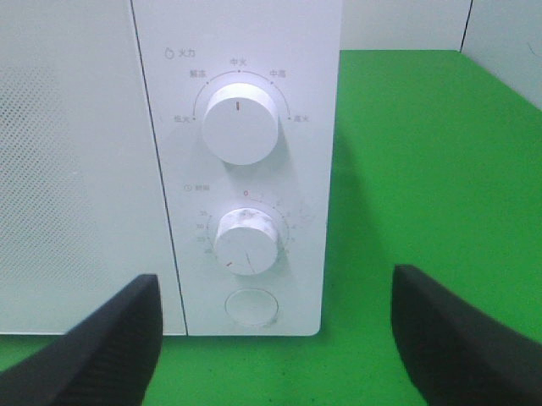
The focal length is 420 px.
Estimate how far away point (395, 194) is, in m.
0.475
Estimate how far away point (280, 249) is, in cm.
25.9
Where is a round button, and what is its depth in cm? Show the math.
Position in the image: (251, 307)
Endpoints: (225, 308), (278, 308)
Apparent size = 278 - 225 = 53 px
Actual size ≈ 3.5 cm
Distance from the camera = focal length × actual size / apparent size = 420 × 3.5 / 53 = 27.7 cm
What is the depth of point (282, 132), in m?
0.218
